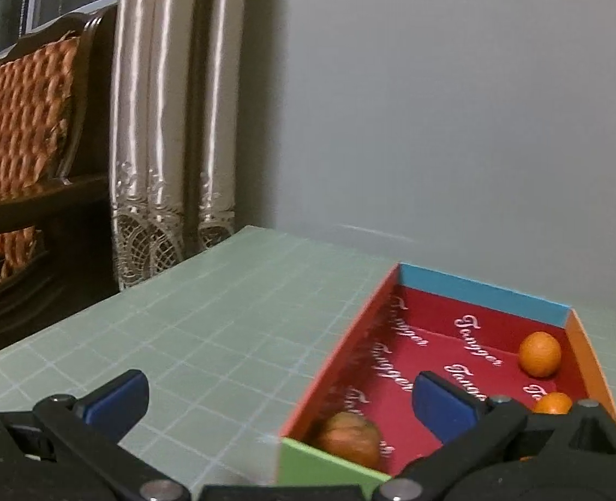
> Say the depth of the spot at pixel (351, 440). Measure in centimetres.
about 17.7 cm
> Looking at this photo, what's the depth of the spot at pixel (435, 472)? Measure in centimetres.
about 6.3 cm
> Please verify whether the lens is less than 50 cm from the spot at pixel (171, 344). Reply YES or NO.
YES
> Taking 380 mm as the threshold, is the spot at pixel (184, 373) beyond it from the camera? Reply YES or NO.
NO
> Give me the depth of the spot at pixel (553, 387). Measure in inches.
about 10.7 in
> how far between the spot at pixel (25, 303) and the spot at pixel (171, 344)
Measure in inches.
about 17.6 in
